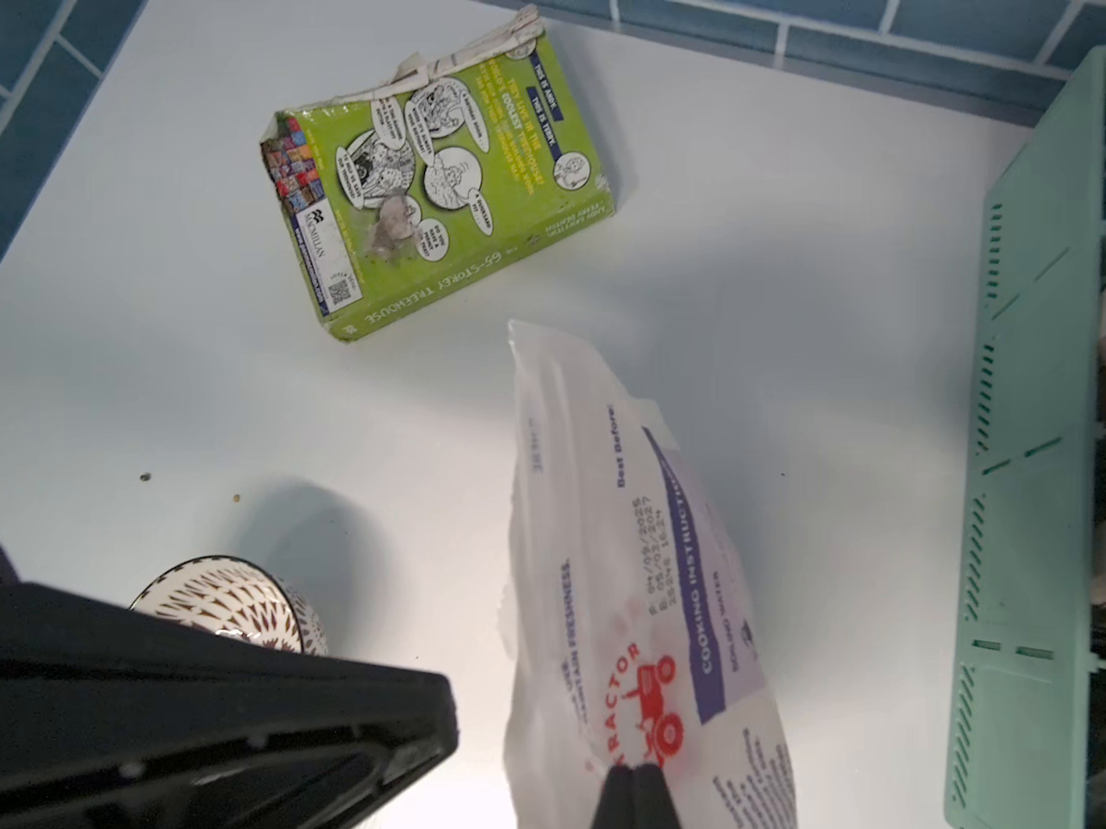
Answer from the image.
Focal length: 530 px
Looking through the camera, the green-covered book located at (435,173) is about 317 millimetres away.
The object referred to as the green-covered book located at (435,173) is roughly 185 millimetres long.
